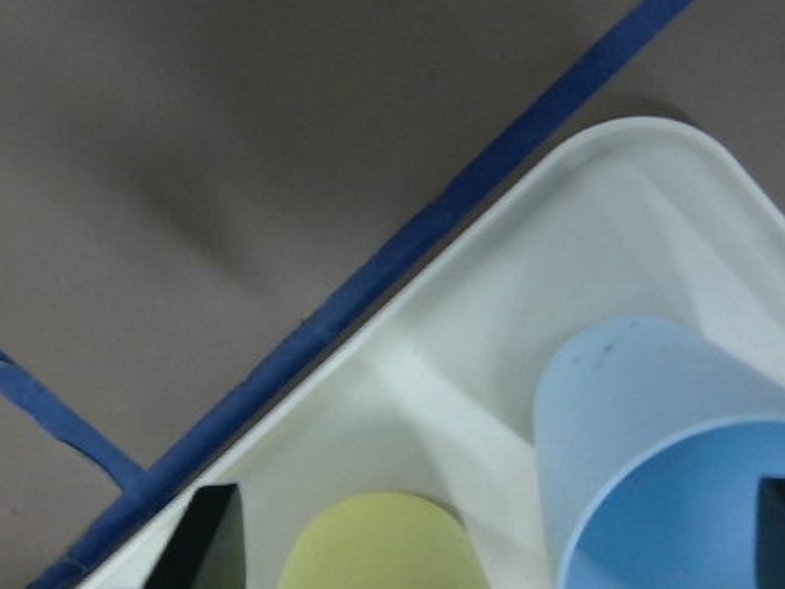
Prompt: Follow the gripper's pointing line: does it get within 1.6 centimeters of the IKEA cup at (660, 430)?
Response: no

